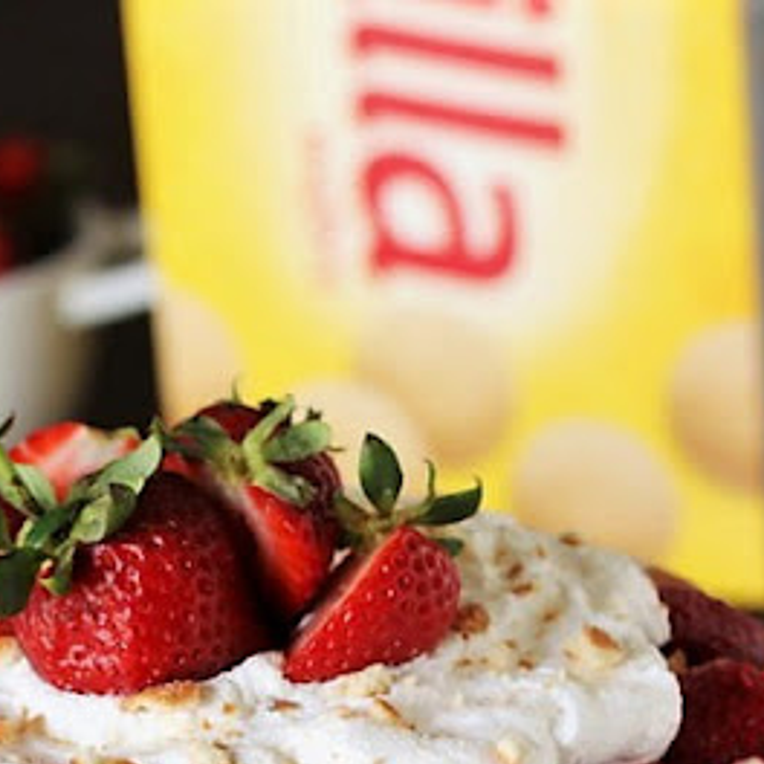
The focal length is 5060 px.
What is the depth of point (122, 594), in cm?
77.7
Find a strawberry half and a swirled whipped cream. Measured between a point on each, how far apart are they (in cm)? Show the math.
Strawberry half: pixel (383, 577), depth: about 78.3 cm
Swirled whipped cream: pixel (192, 739), depth: about 77.7 cm
Difference across the image: about 3.9 cm
Depth difference = 78.3 - 77.7 = 0.6 cm
Total distance = sqrt(difference across the image^2 + depth difference^2) = sqrt(3.9^2 + 0.6^2) = 3.9 cm
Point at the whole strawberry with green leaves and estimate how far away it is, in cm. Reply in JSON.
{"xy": [105, 565], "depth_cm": 77.8}
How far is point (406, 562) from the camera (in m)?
0.786
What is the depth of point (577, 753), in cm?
78.0
